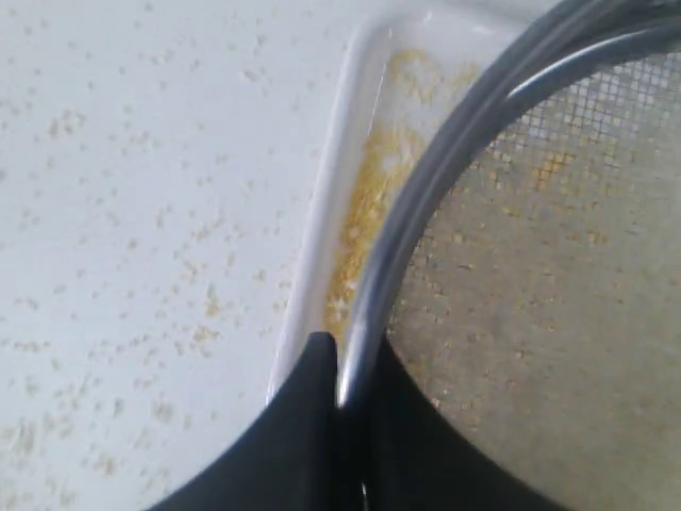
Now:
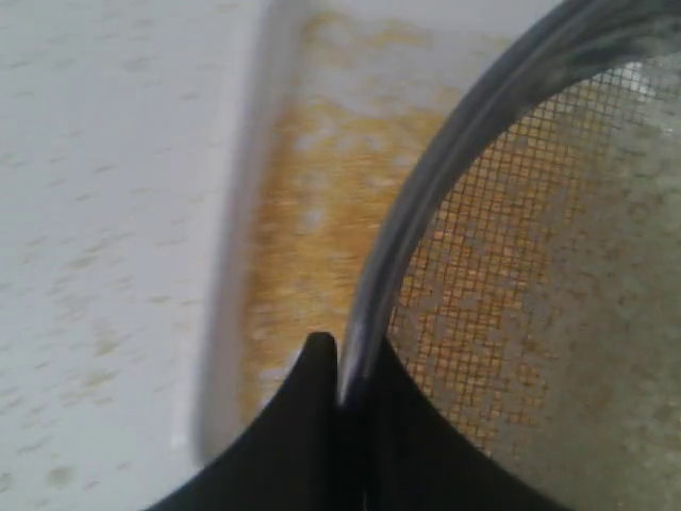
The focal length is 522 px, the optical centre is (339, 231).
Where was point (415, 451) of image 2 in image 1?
on the gripper
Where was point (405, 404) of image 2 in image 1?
on the gripper
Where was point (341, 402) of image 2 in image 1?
on the gripper
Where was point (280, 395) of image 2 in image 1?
on the gripper
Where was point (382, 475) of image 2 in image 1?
on the gripper
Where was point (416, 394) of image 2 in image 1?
on the gripper
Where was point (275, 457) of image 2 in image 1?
on the gripper
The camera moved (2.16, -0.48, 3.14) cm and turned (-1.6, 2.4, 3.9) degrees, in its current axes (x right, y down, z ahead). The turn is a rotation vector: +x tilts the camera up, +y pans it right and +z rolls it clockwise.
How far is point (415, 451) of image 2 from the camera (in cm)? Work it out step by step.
Match in image 1: it moves with the camera, so can't triangulate
Depth by eye ≈ 7.2 cm
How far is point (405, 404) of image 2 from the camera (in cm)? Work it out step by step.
Match in image 1: it moves with the camera, so can't triangulate
Depth by eye ≈ 8.5 cm
